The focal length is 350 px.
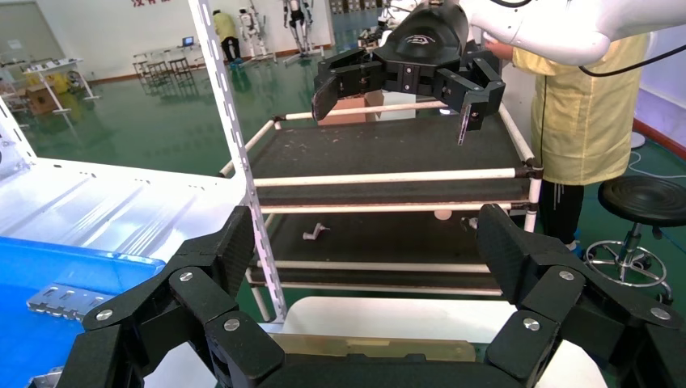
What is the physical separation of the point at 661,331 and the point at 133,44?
22.715 ft

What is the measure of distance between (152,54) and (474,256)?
612.0cm

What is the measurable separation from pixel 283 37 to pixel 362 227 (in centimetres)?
502.6

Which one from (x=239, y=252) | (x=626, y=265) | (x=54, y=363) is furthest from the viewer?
(x=626, y=265)

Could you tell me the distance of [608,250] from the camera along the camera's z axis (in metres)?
1.907

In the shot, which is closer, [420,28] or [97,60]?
[420,28]

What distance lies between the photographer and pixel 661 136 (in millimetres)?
2855

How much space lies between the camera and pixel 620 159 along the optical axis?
4.016ft

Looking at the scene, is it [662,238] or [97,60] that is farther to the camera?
[97,60]

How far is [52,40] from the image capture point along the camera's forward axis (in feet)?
17.988

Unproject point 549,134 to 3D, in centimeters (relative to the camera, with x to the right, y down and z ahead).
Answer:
(73.6, -22.8, 125.0)

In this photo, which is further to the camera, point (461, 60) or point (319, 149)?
point (319, 149)

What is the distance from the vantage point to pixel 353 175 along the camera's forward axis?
1118 millimetres

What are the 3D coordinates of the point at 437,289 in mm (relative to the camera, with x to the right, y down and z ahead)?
(325, 319, 1222)

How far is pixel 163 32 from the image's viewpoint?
548.6 cm

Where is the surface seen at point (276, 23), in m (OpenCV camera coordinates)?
(-1.057, -2.751, 5.490)

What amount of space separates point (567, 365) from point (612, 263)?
1590mm

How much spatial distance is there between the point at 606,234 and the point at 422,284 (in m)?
1.543

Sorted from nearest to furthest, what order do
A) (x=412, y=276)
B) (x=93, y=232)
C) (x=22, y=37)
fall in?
(x=93, y=232)
(x=412, y=276)
(x=22, y=37)

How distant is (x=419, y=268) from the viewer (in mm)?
1266

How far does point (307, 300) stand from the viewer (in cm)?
76.4

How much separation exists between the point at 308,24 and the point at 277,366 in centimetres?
601.3

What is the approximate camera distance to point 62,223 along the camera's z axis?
579 millimetres
